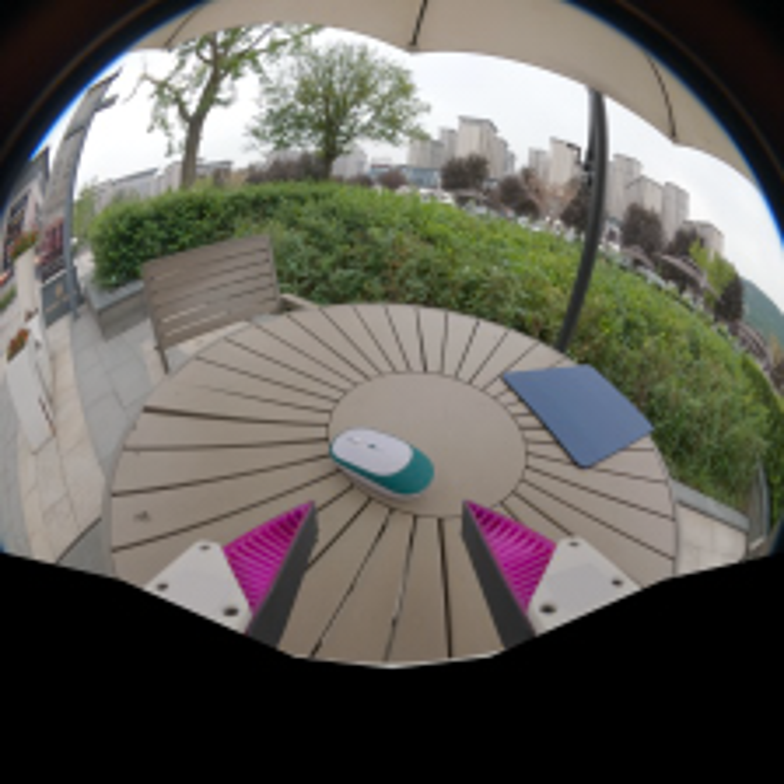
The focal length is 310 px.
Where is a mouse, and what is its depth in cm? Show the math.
Pixel: (386, 463)
Edge pixels: (335, 443), (429, 481)
Size in pixels = sqrt((429 - 335)^2 + (481 - 443)^2) = 101 px
True size ≈ 9.8 cm
Depth = focal length * true size / size in pixels = 310 * 9.8 / 101 = 30.1 cm
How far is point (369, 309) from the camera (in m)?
0.633
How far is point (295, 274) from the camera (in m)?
2.202
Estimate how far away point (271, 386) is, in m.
0.389
